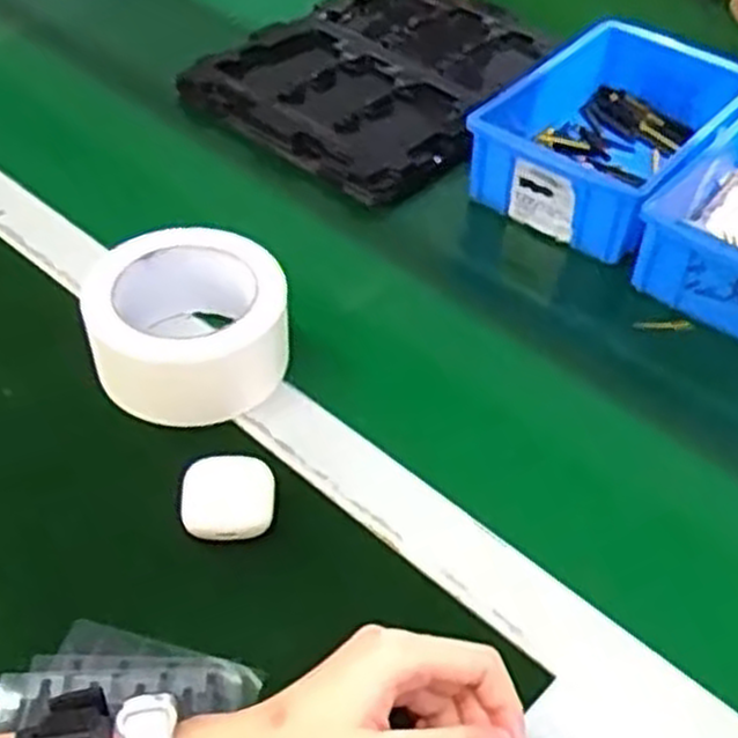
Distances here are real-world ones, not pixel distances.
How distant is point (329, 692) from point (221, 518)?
13.0cm

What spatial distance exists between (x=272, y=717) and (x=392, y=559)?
12.9 cm

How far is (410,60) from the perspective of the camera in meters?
0.786

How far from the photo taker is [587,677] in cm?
41.8

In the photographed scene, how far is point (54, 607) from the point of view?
456mm

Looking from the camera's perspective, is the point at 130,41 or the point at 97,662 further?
the point at 130,41

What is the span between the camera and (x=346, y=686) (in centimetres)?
35.3

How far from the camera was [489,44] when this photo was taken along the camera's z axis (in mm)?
796

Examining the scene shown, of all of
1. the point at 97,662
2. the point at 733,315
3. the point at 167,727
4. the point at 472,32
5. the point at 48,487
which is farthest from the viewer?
the point at 472,32

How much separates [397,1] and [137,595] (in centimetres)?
58.0

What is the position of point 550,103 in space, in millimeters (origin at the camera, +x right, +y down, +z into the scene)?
(134, -195, 712)

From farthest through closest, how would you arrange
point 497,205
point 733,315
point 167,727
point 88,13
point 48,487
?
1. point 88,13
2. point 497,205
3. point 733,315
4. point 48,487
5. point 167,727

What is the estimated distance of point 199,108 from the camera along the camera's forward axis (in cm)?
75.3

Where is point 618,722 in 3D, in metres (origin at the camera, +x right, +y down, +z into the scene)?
(0.112, 0.158, 0.402)

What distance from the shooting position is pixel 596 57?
2.387 ft

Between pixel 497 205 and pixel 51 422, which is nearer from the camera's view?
pixel 51 422

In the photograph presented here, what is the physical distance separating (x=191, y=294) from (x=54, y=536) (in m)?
0.168

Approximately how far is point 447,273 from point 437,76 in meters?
0.151

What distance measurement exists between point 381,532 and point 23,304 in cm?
26.9

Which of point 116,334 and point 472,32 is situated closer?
point 116,334

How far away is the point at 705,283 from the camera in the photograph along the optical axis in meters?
0.580

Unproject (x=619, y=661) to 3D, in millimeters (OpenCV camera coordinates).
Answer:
(117, 136, 422)

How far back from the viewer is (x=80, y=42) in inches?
39.67
